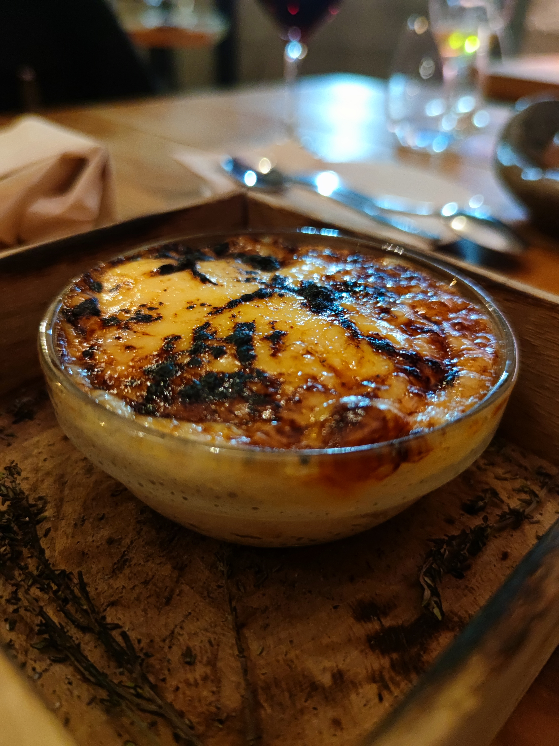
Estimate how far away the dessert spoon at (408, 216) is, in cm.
32.9
